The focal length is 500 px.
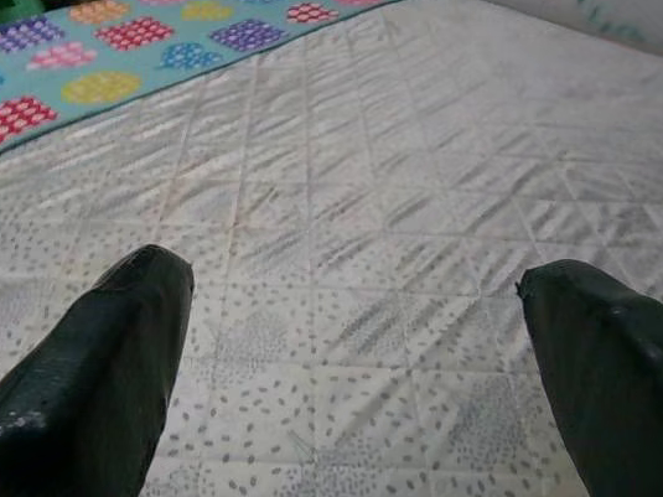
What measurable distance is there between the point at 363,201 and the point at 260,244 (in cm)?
16.2

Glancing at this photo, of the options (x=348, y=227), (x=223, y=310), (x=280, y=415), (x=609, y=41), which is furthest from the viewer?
(x=609, y=41)

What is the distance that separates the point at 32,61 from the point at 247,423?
36.06 inches

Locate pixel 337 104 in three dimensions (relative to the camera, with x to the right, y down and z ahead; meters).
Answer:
(0.010, -0.254, 0.901)

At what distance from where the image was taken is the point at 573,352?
0.280ft

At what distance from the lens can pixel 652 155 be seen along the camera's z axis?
0.83m

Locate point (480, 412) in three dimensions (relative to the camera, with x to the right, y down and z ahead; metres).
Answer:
(0.143, 0.158, 0.489)

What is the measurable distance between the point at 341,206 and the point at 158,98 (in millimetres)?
436

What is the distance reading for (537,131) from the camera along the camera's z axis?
86.4 cm

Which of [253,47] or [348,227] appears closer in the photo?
[348,227]

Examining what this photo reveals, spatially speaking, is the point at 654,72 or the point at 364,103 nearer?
the point at 364,103

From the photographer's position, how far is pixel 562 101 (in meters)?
0.95

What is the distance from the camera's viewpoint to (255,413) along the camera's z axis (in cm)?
47.3

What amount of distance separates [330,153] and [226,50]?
1.420 ft

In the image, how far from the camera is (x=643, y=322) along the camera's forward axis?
0.241ft

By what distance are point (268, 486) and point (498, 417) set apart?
0.741 feet

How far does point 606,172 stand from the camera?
78.7 cm

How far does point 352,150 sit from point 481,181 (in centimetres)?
20.0

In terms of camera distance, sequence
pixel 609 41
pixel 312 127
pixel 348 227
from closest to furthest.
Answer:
pixel 348 227, pixel 312 127, pixel 609 41

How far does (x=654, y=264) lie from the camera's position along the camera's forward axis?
25.55 inches

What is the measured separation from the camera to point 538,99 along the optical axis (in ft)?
3.10

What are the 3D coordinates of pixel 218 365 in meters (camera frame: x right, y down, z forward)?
(-0.115, 0.118, 0.508)

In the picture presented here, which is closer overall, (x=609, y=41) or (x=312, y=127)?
(x=312, y=127)
